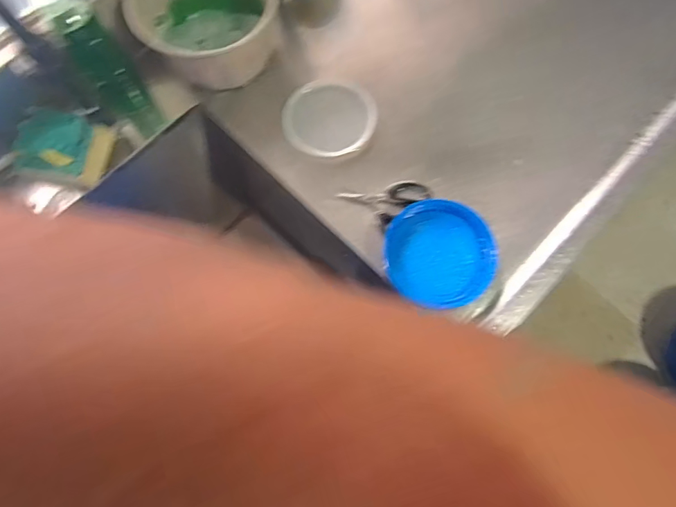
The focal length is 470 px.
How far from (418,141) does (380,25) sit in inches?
13.38

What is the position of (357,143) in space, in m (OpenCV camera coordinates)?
(0.024, -0.136, 0.582)

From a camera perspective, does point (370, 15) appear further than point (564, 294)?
No

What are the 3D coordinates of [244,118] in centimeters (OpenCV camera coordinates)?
(-12.4, -17.7, 61.8)

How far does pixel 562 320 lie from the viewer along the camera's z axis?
1.347m

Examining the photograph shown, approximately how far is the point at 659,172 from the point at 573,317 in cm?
48.9

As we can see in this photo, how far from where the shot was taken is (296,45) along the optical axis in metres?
0.730

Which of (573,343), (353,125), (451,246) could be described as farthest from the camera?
(573,343)

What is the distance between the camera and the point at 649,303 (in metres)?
1.335

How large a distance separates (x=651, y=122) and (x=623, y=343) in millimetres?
961

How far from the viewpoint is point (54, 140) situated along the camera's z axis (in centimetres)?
54.1

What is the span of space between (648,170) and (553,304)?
468 millimetres

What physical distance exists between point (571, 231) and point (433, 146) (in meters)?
0.187

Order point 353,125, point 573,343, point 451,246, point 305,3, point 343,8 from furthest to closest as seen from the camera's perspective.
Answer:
1. point 573,343
2. point 343,8
3. point 305,3
4. point 353,125
5. point 451,246

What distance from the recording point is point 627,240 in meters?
1.394

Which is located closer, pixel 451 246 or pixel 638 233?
pixel 451 246

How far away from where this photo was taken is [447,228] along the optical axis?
0.530m

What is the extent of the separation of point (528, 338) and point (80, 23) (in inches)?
50.82

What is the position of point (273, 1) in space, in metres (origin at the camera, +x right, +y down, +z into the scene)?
(-0.075, -0.292, 0.543)

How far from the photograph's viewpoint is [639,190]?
4.437 feet

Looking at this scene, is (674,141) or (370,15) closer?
(370,15)

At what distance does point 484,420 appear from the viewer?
0.237ft

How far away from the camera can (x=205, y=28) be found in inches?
22.82
